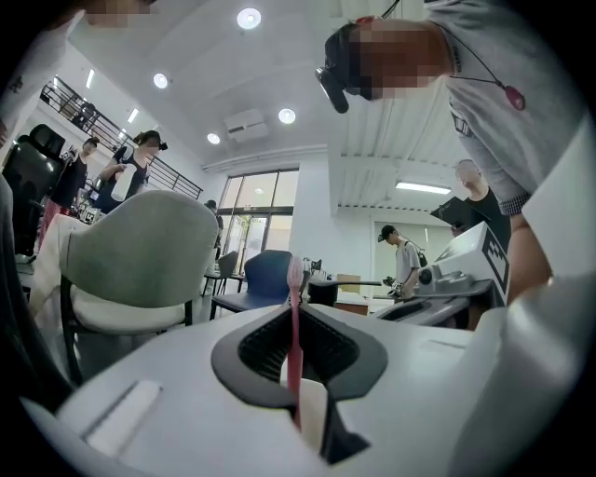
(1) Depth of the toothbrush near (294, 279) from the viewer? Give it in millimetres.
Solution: 115 millimetres
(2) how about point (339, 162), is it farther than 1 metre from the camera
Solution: yes
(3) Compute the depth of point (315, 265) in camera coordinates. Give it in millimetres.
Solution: 3226 millimetres
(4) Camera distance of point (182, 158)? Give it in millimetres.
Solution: 4350 millimetres
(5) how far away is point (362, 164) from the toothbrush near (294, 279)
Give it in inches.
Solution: 105.2 inches
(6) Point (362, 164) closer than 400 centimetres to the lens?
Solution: yes
